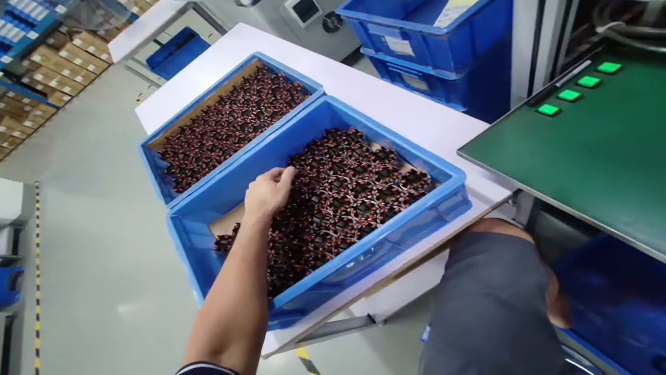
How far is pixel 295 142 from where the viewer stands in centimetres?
64.3

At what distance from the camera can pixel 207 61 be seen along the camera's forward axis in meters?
1.285

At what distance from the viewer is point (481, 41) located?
0.660m

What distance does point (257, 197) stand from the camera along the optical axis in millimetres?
530

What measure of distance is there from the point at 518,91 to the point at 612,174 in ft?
0.959

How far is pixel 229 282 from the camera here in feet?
1.418

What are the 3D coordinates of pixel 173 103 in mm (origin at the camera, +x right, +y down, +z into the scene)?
(-682, -474, 1266)

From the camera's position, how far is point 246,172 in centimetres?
63.8

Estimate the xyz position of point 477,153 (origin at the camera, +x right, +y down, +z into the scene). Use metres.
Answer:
(0.217, -0.070, 0.491)

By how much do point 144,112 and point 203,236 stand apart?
0.993 meters

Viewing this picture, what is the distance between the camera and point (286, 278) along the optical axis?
1.804 feet

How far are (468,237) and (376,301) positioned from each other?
0.701 m

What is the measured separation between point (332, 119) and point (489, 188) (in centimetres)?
33.6

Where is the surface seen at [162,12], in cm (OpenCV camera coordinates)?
(-98.6, -133.6, 167.6)

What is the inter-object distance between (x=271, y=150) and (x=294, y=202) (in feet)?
0.483

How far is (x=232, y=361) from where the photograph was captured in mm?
370

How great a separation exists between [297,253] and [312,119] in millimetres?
345

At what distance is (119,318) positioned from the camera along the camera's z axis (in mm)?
1818
